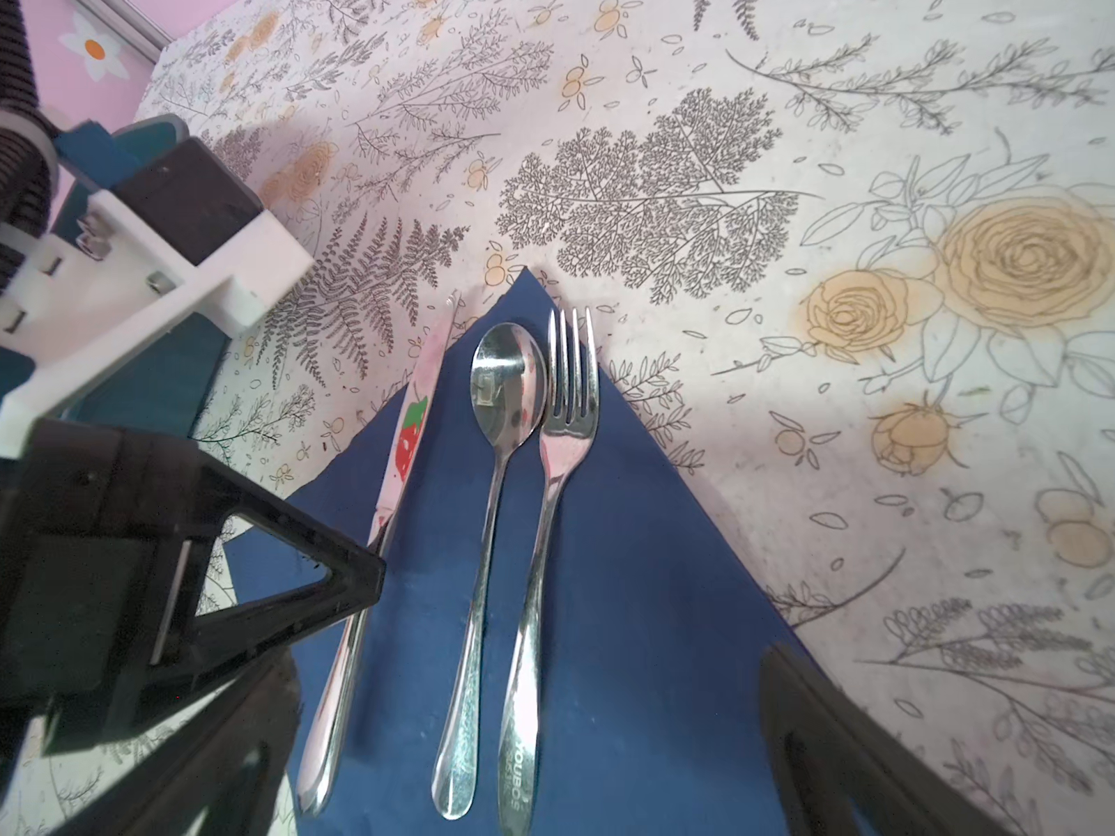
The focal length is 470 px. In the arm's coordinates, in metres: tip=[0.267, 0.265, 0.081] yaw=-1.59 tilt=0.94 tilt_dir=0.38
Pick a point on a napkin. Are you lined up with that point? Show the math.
Napkin: at (663, 622)
Where the gripper would land if lowered vertically: (618, 649)
Error right in the picture ~ 0.015 m
Error up in the picture ~ 0.007 m
Picture right, in the arm's axes = (cos(yaw), sin(yaw)) = (cos(-1.59), sin(-1.59)) = (-0.019, -1.000)
Picture up, in the arm's axes = (-sin(yaw), cos(yaw)) = (1.000, -0.019)
Move = error right * picture right + error up * picture up = 0.015 * (-0.019, -1.000) + 0.007 * (1.000, -0.019) = (0.007, -0.015) m
New position = tip + move = (0.267, 0.265) + (0.007, -0.015) = (0.274, 0.250) m
Distance to move = sqrt(0.007**2 + (-0.015)**2) = 0.017 m
Lined up (within 0.02 m)? 0.017 < 0.02, so yes
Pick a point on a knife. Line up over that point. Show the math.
Knife: at (324, 744)
Where the gripper would land if lowered vertically: (618, 649)
Error right in the picture ~ -0.115 m
Error up in the picture ~ -0.033 m
Picture right, in the arm's axes = (cos(yaw), sin(yaw)) = (cos(-1.59), sin(-1.59)) = (-0.019, -1.000)
Picture up, in the arm's axes = (-sin(yaw), cos(yaw)) = (1.000, -0.019)
Move = error right * picture right + error up * picture up = -0.115 * (-0.019, -1.000) + (-0.033) * (1.000, -0.019) = (-0.031, 0.116) m
New position = tip + move = (0.267, 0.265) + (-0.031, 0.116) = (0.236, 0.381) m
Distance to move = sqrt((-0.031)**2 + 0.116**2) = 0.120 m
Lined up already (within 0.02 m)? 0.120 >= 0.02, so no
